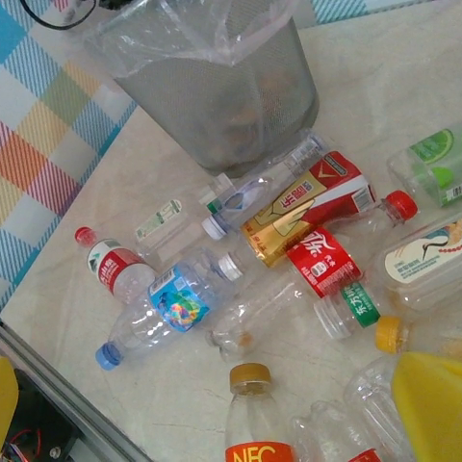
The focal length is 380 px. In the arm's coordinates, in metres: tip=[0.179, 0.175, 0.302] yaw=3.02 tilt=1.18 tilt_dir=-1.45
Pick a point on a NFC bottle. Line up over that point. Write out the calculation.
NFC bottle: pixel (254, 423)
Spot straight below the gripper: below the picture
Offset right in the picture ~ -0.095 m
Offset up in the picture ~ 0.039 m
Picture right, in the arm's axes = (cos(yaw), sin(yaw)) = (cos(3.02), sin(3.02)) = (-0.993, 0.121)
Picture up, in the arm's axes = (-sin(yaw), cos(yaw)) = (-0.121, -0.993)
Move = offset right * picture right + offset up * picture up = -0.095 * (-0.993, 0.121) + 0.039 * (-0.121, -0.993) = (0.090, -0.050) m
New position = tip + move = (0.179, 0.175) + (0.090, -0.050) = (0.269, 0.125) m
Distance to move = sqrt(0.090**2 + (-0.050)**2) = 0.103 m
Lined up before the move (within 0.02 m)? 0.103 >= 0.02, so no
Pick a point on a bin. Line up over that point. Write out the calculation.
Bin: pixel (220, 87)
Spot straight below the gripper: below the picture
Offset right in the picture ~ -0.053 m
Offset up in the picture ~ 0.366 m
Picture right, in the arm's axes = (cos(yaw), sin(yaw)) = (cos(3.02), sin(3.02)) = (-0.993, 0.121)
Picture up, in the arm's axes = (-sin(yaw), cos(yaw)) = (-0.121, -0.993)
Move = offset right * picture right + offset up * picture up = -0.053 * (-0.993, 0.121) + 0.366 * (-0.121, -0.993) = (0.008, -0.370) m
New position = tip + move = (0.179, 0.175) + (0.008, -0.370) = (0.187, -0.195) m
Distance to move = sqrt(0.008**2 + (-0.370)**2) = 0.370 m
Lined up before the move (within 0.02 m)? 0.370 >= 0.02, so no
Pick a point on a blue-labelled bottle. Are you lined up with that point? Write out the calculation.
Blue-labelled bottle: pixel (177, 303)
Spot straight below the gripper: below the picture
Offset right in the picture ~ -0.167 m
Offset up in the picture ~ 0.165 m
Picture right, in the arm's axes = (cos(yaw), sin(yaw)) = (cos(3.02), sin(3.02)) = (-0.993, 0.121)
Picture up, in the arm's axes = (-sin(yaw), cos(yaw)) = (-0.121, -0.993)
Move = offset right * picture right + offset up * picture up = -0.167 * (-0.993, 0.121) + 0.165 * (-0.121, -0.993) = (0.146, -0.184) m
New position = tip + move = (0.179, 0.175) + (0.146, -0.184) = (0.325, -0.009) m
Distance to move = sqrt(0.146**2 + (-0.184)**2) = 0.235 m
Lined up (within 0.02 m)? 0.235 >= 0.02, so no
